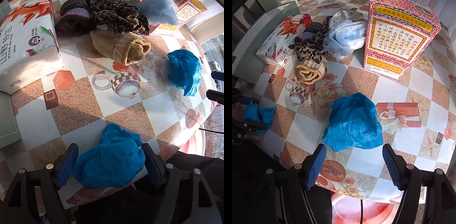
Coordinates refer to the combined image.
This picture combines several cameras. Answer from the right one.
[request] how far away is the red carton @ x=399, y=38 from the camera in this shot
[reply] That's 9.2 cm.
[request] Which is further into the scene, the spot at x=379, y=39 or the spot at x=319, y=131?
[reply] The spot at x=319, y=131 sits farther back.
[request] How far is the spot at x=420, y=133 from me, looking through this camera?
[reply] About 17.2 cm.
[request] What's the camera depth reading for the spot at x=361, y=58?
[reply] 20.8 cm, roughly.
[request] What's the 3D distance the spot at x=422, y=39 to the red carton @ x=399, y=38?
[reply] 2.9 cm
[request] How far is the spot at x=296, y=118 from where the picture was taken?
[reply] Roughly 20.3 cm from the viewpoint.
